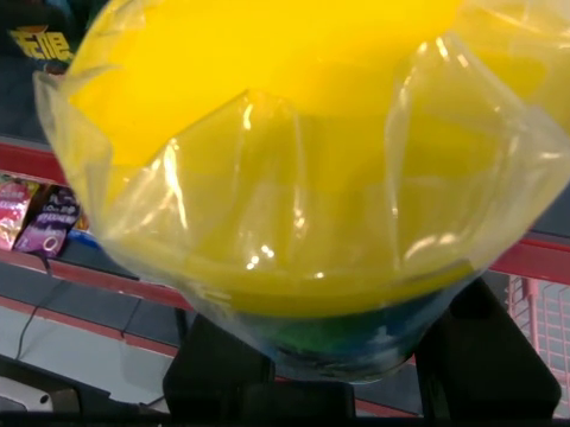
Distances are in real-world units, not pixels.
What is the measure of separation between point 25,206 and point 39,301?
48.6 cm

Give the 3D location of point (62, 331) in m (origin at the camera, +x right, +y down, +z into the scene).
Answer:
(-0.699, 0.373, 1.270)

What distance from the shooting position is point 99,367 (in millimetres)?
1204

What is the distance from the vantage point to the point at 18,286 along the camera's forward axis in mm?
1292

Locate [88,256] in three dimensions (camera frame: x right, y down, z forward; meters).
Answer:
(-0.416, 0.093, 0.854)

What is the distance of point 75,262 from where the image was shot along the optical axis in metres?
0.85

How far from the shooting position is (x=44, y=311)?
4.090 feet

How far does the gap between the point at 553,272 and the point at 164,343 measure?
1050mm

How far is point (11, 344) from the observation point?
128.0cm

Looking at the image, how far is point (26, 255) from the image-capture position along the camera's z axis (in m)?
0.87

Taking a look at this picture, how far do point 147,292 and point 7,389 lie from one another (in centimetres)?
37.8

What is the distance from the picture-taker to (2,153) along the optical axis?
46.2 centimetres

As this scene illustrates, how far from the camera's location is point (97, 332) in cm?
121.3

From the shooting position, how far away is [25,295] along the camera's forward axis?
127.4 centimetres

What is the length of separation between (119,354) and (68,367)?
0.16 m

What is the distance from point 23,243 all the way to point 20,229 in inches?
1.37

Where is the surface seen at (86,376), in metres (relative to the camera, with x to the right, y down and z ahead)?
(-0.594, 0.491, 1.204)
